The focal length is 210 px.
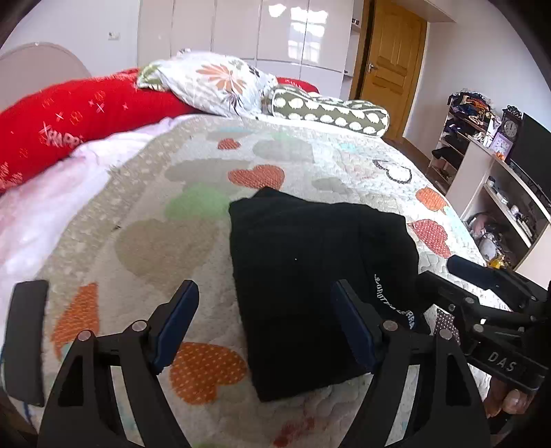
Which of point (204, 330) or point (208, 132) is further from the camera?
point (208, 132)

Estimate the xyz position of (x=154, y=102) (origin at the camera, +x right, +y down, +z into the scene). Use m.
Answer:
(-0.327, -0.365, 0.491)

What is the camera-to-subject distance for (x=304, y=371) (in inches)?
4.11

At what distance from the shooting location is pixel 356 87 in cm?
211.1

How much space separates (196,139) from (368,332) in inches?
17.80

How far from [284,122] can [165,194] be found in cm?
43.2

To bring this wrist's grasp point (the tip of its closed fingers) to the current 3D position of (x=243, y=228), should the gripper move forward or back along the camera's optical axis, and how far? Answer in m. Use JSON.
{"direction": "forward", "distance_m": 0.056}

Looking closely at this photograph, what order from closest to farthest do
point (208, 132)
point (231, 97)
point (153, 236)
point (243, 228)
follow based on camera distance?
point (243, 228) < point (153, 236) < point (208, 132) < point (231, 97)

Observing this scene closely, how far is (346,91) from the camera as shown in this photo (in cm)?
214.5

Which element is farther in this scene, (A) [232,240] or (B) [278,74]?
(B) [278,74]

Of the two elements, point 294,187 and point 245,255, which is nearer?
point 245,255

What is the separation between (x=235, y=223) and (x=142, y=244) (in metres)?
0.114

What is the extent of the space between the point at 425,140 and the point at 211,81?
2.771m

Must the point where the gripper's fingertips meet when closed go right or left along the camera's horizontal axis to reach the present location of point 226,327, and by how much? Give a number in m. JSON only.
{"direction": "left", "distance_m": 0.031}

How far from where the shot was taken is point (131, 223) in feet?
0.765

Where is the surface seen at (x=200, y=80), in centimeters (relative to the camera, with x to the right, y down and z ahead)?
(-18.4, -41.3, 48.2)

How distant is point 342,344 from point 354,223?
0.377ft

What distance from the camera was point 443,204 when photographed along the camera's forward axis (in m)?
0.324

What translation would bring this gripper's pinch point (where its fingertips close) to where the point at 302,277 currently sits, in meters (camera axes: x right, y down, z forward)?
(0.027, 0.002, 0.018)

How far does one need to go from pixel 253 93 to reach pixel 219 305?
0.699 meters

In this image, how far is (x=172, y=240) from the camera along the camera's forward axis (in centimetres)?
22.1

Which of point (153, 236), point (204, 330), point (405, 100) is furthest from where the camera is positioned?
point (405, 100)

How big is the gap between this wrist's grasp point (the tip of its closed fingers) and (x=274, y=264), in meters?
0.026

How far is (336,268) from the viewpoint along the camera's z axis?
0.522ft

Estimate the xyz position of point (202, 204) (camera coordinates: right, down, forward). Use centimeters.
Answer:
(-8.2, -2.8, 27.2)

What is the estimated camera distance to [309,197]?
11.88 inches

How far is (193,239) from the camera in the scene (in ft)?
0.738
